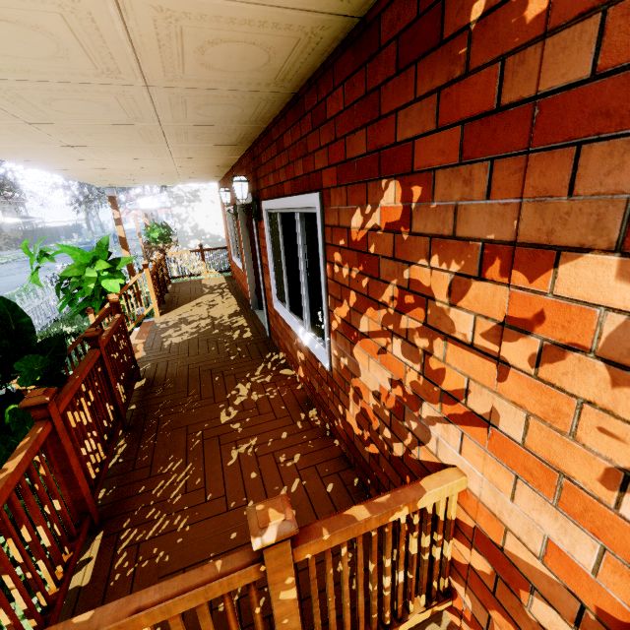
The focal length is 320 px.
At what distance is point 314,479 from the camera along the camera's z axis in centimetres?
246

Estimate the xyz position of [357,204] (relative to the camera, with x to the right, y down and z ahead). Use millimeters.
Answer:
(238, -616, 1753)

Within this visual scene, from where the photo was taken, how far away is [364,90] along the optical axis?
4.93 feet

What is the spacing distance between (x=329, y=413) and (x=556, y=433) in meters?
2.18

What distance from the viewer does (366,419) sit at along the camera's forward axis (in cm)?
215

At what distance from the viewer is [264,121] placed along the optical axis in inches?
119

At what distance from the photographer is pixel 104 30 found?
138cm

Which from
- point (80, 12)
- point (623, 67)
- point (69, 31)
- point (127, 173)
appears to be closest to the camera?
point (623, 67)

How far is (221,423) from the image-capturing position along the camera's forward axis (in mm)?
3182

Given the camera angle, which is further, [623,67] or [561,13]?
[561,13]

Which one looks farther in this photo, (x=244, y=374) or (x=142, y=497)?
(x=244, y=374)

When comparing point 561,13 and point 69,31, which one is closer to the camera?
point 561,13

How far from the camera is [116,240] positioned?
34.6 m

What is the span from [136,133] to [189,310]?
4281 millimetres

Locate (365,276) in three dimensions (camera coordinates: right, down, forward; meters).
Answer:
(0.29, -0.22, 1.81)

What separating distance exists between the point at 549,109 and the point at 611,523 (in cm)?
106

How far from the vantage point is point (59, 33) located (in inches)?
54.4

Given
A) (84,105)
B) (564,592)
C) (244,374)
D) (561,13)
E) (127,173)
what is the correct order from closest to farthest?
(561,13) < (564,592) < (84,105) < (244,374) < (127,173)

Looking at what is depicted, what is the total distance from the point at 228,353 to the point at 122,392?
5.21 ft

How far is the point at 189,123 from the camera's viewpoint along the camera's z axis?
2.91m

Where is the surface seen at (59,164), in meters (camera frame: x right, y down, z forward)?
(-3.71, -2.18, 4.58)

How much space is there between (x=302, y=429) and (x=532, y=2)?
2.99 m

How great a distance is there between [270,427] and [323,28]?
9.72ft
